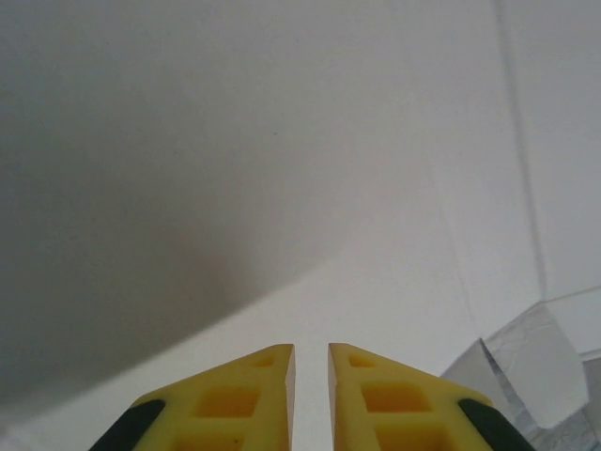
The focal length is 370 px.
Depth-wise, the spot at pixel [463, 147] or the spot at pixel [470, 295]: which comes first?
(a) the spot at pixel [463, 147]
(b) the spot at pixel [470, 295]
a
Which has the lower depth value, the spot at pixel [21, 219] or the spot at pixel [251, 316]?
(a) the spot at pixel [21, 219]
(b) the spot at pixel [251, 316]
a
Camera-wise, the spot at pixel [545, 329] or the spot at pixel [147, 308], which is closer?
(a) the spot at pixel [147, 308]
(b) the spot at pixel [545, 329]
a
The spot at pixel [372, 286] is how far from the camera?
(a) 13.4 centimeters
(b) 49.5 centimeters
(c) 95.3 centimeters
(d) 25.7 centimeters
a
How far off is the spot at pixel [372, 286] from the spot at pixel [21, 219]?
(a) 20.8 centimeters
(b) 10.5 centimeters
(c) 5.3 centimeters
b
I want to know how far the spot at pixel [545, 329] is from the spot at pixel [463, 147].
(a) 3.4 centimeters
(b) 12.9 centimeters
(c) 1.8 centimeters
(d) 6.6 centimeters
b
